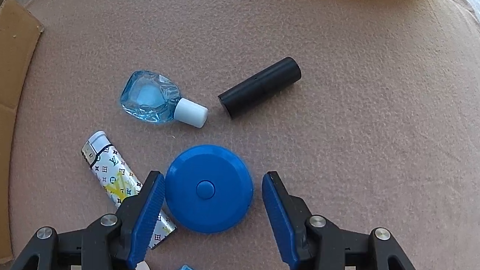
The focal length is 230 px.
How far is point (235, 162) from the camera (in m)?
0.12
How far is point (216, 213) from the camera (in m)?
0.11
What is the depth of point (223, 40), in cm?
15.7
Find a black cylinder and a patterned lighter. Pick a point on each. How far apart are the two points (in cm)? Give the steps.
Black cylinder: at (278, 76), depth ≈ 13.0 cm
Patterned lighter: at (115, 176), depth ≈ 13.0 cm
Difference across the image ≈ 11.6 cm
Depth difference = 13.0 − 13.0 = 0.0 cm
Total distance = √(difference across the image² + depth difference²) = √(11.6² + 0.0²) = 11.6 cm
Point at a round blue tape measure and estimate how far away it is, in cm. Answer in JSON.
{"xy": [208, 180], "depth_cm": 11.8}
